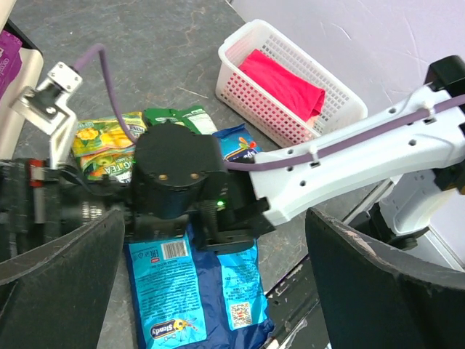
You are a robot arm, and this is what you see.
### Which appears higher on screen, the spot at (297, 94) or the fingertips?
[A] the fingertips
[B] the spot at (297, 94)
B

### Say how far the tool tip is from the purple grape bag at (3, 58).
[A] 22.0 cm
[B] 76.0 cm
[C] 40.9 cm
C

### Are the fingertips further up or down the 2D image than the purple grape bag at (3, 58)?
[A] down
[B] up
A

